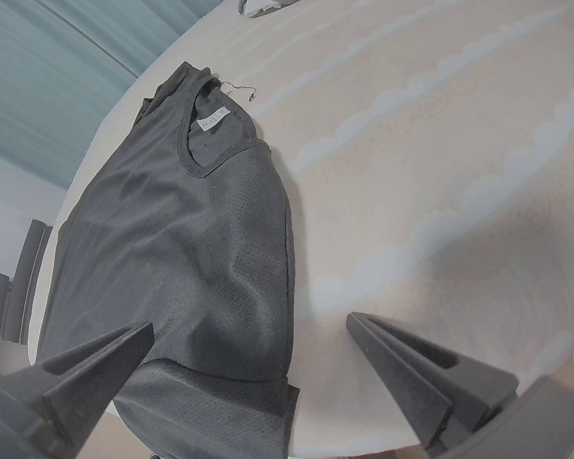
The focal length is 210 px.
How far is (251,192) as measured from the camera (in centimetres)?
11.8

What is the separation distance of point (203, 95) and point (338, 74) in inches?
6.17

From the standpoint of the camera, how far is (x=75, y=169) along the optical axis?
1.387 m

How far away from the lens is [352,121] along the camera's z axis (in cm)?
11.9

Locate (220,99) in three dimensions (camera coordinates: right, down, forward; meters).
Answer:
(-0.065, -0.136, 0.191)

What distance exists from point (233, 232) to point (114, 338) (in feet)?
0.256

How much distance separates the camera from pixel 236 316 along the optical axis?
9.7cm

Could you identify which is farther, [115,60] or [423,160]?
[115,60]

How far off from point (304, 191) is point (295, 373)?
3.53 inches

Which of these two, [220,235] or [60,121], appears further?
[60,121]

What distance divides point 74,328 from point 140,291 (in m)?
0.176

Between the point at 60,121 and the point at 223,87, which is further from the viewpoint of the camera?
the point at 60,121

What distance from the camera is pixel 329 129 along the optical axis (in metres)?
0.124

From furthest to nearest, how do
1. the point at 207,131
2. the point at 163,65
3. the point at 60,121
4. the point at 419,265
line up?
1. the point at 60,121
2. the point at 163,65
3. the point at 207,131
4. the point at 419,265

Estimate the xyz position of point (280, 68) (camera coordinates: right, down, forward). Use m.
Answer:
(0.000, -0.154, 0.173)

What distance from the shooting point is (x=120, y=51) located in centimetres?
83.1

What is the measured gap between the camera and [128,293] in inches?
5.81

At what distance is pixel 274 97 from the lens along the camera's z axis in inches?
6.28

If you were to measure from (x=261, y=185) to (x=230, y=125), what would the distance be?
0.297 feet

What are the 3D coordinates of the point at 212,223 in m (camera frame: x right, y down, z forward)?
(-0.046, -0.003, 0.126)

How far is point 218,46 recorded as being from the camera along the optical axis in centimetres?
29.6

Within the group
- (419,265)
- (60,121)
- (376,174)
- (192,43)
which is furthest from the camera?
(60,121)

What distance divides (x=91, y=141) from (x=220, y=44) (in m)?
1.878
